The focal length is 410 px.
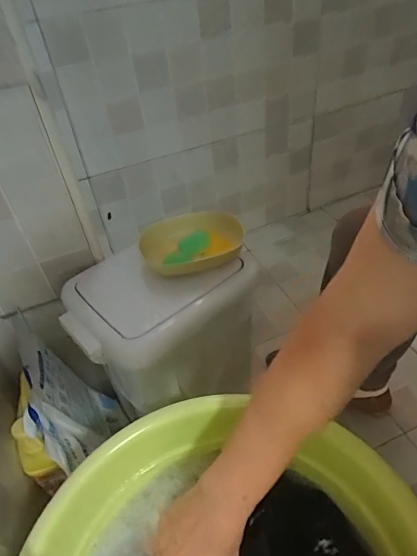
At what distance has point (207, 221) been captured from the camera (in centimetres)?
62.1

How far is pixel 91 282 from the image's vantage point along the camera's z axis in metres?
0.588

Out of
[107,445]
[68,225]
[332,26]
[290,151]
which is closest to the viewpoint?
[107,445]

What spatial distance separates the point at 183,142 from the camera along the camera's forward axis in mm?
984

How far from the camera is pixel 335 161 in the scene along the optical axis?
122.1cm

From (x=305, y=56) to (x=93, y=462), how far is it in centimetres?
96.0

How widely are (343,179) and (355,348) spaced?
1048 mm

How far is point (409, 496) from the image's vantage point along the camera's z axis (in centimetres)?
33.8

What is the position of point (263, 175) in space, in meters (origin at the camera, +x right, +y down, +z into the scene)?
(0.148, -0.275, 1.106)

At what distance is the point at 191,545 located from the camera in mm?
395

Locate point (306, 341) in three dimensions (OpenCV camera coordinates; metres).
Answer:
(0.079, 0.051, 0.331)

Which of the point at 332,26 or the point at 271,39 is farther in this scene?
the point at 332,26

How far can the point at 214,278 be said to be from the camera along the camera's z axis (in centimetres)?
56.2

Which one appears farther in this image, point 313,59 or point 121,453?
point 313,59

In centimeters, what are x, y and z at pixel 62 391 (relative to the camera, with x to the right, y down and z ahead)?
(-23.0, 18.0, 65.4)

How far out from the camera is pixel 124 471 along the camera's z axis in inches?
17.47

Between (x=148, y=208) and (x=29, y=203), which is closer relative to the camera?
(x=29, y=203)

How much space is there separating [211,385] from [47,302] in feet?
0.929

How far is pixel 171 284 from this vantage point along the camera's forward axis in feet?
1.854

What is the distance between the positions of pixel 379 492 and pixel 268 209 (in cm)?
90.1

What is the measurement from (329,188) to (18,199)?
0.945m

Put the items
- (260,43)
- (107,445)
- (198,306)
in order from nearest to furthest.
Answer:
1. (107,445)
2. (198,306)
3. (260,43)

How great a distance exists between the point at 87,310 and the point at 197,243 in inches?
7.22
